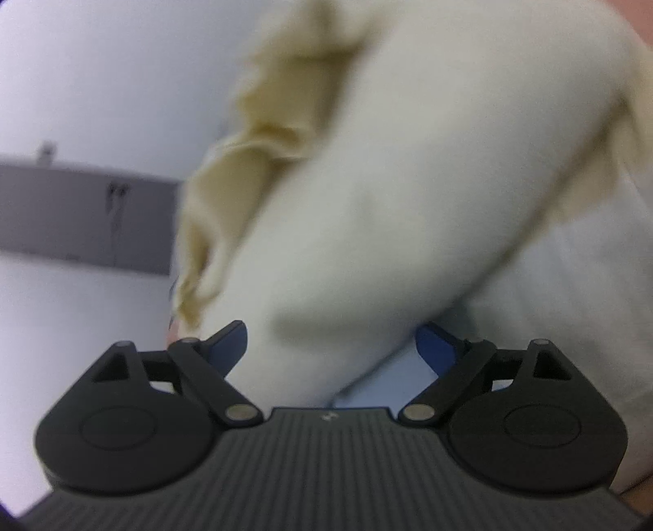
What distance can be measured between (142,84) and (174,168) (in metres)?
0.462

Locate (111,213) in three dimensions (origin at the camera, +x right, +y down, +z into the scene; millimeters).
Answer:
(-1185, -233, 1330)

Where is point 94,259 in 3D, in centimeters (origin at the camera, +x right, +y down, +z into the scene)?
(-153.1, 1.6, 154.9)

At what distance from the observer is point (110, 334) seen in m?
1.489

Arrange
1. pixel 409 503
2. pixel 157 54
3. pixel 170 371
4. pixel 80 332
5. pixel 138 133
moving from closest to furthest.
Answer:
pixel 409 503 < pixel 170 371 < pixel 157 54 < pixel 138 133 < pixel 80 332

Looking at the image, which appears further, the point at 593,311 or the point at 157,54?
the point at 157,54

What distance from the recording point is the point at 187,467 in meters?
0.039

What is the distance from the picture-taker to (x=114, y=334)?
150.2 centimetres

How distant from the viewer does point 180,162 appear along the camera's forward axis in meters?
1.253

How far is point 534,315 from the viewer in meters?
0.114

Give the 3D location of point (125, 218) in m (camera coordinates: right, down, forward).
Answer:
(-1.128, -0.210, 1.399)

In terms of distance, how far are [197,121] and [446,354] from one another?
1.316 m

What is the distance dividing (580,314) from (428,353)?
2.71 inches

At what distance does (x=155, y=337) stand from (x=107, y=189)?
96.7cm

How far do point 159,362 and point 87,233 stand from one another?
1.881m

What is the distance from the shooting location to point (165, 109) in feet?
3.286

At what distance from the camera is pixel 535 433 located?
44 millimetres

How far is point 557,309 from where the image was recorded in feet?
0.341

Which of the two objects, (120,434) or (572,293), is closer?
(120,434)

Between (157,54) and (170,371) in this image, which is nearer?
(170,371)

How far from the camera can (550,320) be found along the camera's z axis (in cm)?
10.6

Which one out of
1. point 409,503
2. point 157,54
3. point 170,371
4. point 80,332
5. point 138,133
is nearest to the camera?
point 409,503
